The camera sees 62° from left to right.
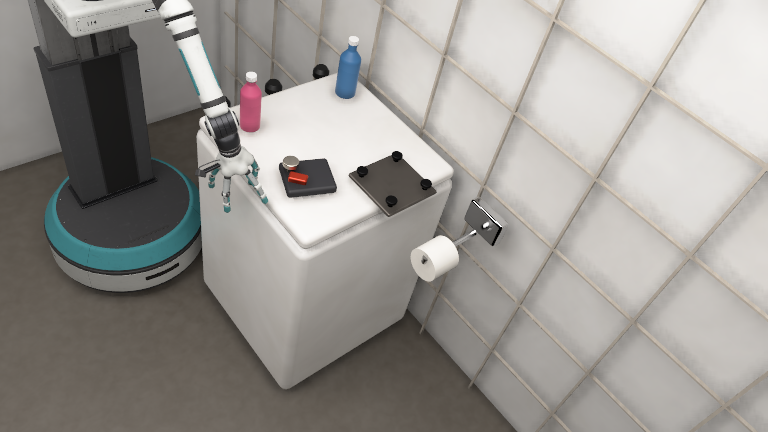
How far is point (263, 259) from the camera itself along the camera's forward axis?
2.003 meters

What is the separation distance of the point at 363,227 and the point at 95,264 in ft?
3.741

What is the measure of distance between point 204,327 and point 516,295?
1231 mm

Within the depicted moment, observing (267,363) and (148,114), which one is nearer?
(267,363)

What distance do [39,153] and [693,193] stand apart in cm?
272.9

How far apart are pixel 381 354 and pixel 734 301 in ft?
4.594

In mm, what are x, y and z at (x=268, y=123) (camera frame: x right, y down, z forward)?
(-371, -297, 2035)

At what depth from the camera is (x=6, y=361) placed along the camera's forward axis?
7.496 feet

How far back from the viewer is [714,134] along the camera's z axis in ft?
4.630

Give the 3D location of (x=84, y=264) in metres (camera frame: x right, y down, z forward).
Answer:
(-1.126, 0.182, 2.382)

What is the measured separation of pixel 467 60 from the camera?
6.253ft

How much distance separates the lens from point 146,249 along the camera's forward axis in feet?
7.921

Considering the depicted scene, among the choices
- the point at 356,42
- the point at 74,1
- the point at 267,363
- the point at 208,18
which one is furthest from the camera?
the point at 208,18

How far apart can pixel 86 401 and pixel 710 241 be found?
2061mm

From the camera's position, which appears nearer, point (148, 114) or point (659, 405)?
point (659, 405)

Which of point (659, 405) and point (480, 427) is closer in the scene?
point (659, 405)

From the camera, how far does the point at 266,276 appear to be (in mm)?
2040

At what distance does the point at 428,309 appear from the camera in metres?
2.620

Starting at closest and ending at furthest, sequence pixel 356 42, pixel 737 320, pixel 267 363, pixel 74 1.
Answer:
pixel 737 320
pixel 74 1
pixel 356 42
pixel 267 363

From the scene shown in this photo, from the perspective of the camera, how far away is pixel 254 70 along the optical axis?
117.96 inches

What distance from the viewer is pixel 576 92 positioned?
5.413 feet

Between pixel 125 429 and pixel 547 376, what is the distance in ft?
4.842

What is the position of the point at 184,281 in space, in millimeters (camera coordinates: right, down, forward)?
(-831, 273, 2640)
